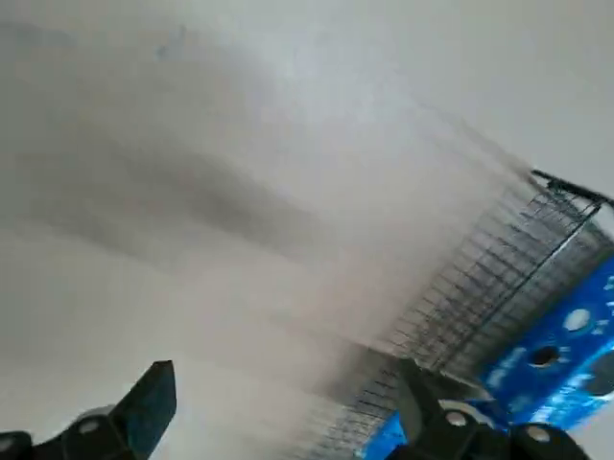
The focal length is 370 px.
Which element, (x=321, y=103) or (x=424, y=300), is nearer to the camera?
(x=321, y=103)

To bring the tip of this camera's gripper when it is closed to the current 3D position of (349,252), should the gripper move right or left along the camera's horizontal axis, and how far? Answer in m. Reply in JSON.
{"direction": "right", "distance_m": 0.041}

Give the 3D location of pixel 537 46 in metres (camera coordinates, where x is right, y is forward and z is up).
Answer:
(0.154, 0.247, 0.124)

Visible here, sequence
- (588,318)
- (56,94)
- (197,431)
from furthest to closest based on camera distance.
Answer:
(197,431)
(588,318)
(56,94)

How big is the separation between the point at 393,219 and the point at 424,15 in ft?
0.448

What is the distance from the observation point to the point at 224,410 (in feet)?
1.095

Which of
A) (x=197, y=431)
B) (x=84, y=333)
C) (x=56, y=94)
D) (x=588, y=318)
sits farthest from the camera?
(x=197, y=431)

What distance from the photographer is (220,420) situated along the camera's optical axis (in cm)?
33.8

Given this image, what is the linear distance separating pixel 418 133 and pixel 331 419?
278 mm

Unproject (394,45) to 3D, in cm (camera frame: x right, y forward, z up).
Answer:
(5.4, 23.2, 11.7)

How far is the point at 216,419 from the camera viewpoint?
33.6 cm

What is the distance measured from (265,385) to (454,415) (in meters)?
0.262

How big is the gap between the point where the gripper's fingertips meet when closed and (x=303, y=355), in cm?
17.5

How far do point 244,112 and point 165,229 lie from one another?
0.096 meters

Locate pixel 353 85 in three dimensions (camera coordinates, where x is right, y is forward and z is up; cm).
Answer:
(2.9, 23.7, 9.4)

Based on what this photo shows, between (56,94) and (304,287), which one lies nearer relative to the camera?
(56,94)

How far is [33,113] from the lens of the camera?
0.214 metres

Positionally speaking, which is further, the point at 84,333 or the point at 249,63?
the point at 84,333

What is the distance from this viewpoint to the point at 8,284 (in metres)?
0.252

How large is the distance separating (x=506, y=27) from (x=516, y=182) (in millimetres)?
112

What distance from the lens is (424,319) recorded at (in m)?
0.328

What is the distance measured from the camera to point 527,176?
0.287 m

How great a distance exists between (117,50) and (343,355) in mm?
282

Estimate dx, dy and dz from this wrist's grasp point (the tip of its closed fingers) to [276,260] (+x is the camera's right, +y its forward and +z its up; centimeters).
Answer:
(-1.5, 12.4, 3.3)

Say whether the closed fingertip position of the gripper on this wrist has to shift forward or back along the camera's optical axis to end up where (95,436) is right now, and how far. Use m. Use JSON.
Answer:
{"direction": "back", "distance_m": 0.064}

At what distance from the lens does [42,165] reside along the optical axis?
0.226 metres

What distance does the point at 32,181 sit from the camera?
0.749ft
